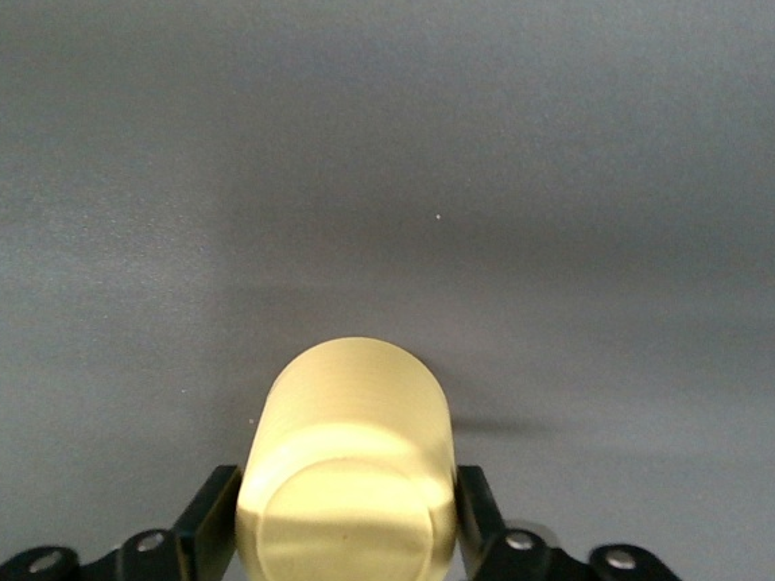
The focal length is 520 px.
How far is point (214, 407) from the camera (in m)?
0.211
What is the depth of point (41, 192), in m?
0.202
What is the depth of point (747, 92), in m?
0.201
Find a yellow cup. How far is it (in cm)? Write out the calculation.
Location: (345, 511)
Edges: (241, 485), (453, 485)
Size in pixels = 453 - 241 = 212 px
Physical size ≈ 5.5 cm
Depth = focal length · physical size / size in pixels = 520 · 5.5 / 212 = 13.5 cm
